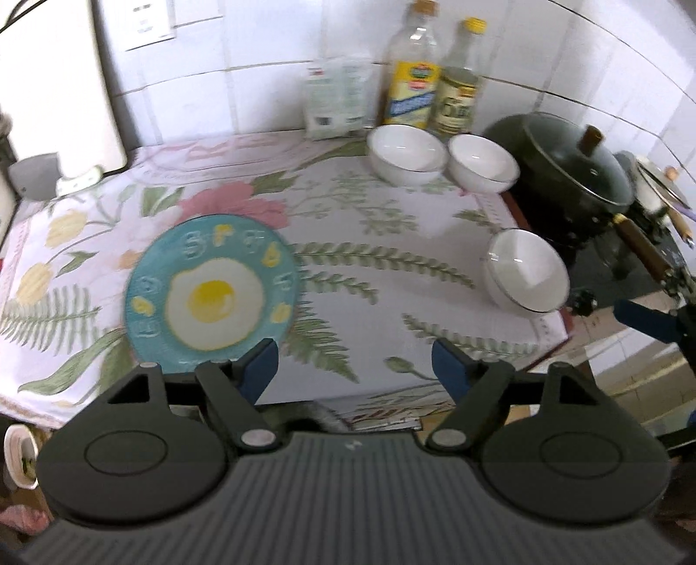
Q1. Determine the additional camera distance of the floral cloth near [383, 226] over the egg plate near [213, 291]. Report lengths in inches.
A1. 4.0

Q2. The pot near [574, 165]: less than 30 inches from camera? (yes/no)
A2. Yes

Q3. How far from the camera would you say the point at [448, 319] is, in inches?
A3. 14.8

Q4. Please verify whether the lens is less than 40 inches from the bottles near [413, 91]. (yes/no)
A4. Yes

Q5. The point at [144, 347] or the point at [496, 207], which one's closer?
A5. point at [144, 347]

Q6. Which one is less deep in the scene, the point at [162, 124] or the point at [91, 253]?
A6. point at [91, 253]

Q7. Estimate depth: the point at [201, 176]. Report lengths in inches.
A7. 18.3

